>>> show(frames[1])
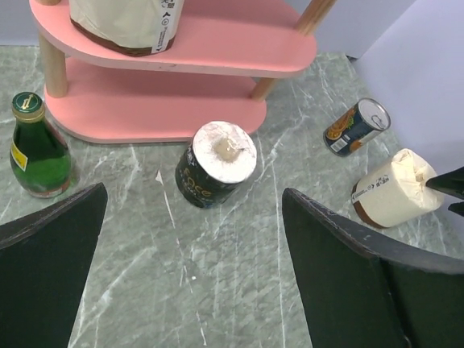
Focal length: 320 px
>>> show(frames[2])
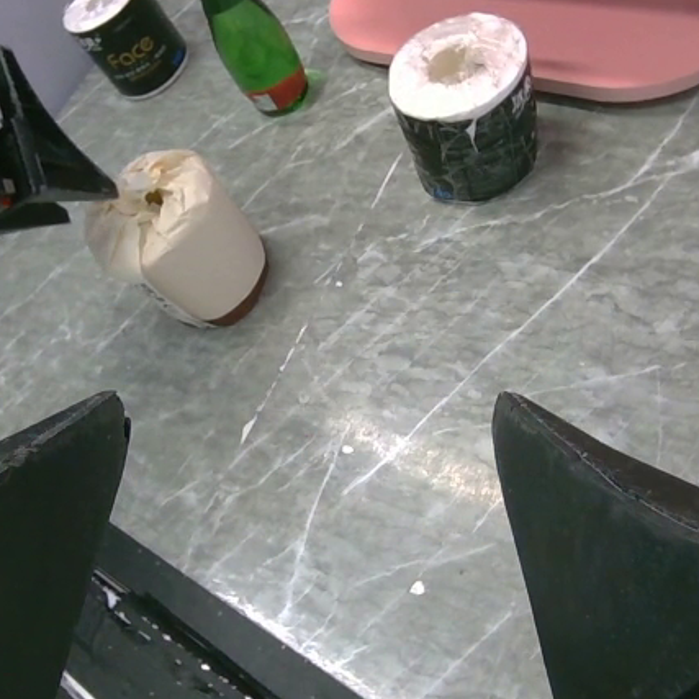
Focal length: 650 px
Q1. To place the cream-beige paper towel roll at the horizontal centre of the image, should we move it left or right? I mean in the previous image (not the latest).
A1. left

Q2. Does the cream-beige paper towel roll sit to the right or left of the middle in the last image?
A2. left

